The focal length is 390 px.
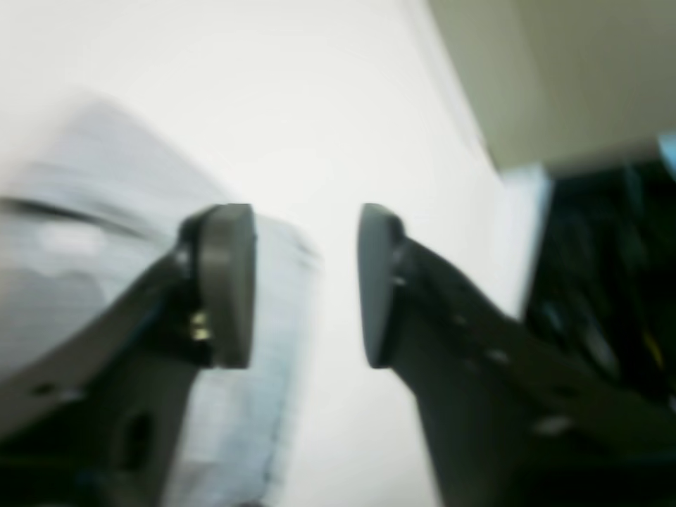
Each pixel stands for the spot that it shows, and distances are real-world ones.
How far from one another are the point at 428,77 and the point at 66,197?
1.348 ft

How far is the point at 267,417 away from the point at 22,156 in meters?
0.212

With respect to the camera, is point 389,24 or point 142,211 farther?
point 389,24

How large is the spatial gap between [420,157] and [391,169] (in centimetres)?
6.5

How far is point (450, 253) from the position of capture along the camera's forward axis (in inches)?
19.21

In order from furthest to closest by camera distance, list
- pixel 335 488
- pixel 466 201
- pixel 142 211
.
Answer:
pixel 466 201
pixel 335 488
pixel 142 211

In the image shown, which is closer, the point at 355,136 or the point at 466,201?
the point at 355,136

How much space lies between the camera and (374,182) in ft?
1.232

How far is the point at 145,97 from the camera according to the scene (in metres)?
0.216

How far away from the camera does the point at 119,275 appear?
20.5 centimetres

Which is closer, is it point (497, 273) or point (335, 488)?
point (335, 488)

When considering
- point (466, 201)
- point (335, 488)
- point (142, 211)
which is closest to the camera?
point (142, 211)

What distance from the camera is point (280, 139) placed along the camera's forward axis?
0.288 m

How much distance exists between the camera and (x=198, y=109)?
0.784 ft

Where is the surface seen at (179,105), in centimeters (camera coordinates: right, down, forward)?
(-9.6, -8.9, 23.0)

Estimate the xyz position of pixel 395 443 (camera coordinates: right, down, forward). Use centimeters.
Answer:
(5.7, 19.1, 38.8)

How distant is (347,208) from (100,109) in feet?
0.654

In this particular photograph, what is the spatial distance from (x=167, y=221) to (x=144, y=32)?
0.108 metres

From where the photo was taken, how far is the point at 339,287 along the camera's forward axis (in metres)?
0.332

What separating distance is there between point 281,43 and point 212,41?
63 mm

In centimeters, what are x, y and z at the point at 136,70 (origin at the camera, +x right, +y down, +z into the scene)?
(-11.4, -10.3, 21.3)

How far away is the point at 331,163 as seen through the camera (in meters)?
0.329

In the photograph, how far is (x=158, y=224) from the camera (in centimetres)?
22.1
